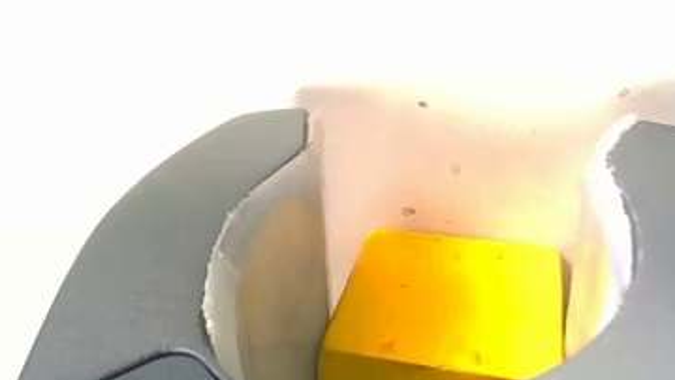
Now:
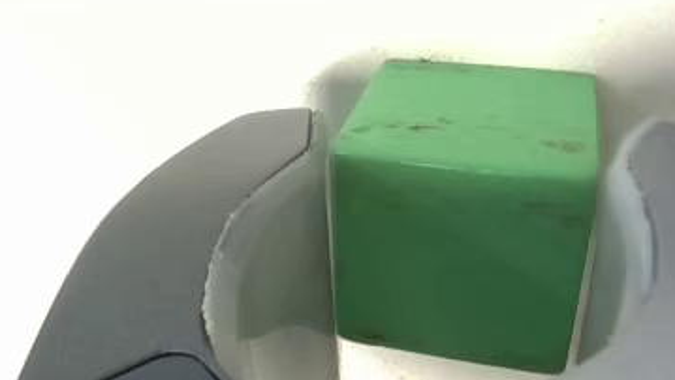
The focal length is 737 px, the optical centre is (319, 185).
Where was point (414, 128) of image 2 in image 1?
out of view
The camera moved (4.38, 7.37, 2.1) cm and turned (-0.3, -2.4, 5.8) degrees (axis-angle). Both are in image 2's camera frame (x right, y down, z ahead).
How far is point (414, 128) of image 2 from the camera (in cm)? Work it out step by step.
Same point in image 1: out of view, so can't triangulate
Depth by eye ≈ 11.7 cm
